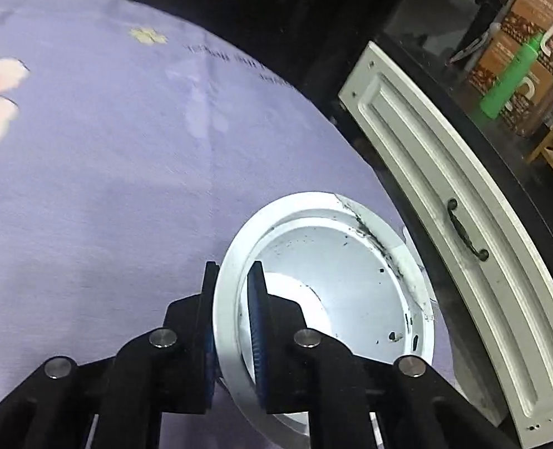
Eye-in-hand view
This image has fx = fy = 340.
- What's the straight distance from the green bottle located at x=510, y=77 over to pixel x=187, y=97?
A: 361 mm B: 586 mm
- B
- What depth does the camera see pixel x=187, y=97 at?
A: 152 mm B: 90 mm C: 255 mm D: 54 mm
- C
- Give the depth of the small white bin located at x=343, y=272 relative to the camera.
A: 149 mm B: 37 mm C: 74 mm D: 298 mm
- A
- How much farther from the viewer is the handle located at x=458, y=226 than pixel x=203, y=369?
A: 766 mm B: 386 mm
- B
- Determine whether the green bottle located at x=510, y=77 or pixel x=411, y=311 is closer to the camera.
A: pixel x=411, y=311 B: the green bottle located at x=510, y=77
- A
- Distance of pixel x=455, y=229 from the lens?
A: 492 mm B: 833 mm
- A
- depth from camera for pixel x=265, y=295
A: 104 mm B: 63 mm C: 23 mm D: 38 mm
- A
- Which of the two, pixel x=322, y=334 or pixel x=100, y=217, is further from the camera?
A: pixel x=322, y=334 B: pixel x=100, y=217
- B
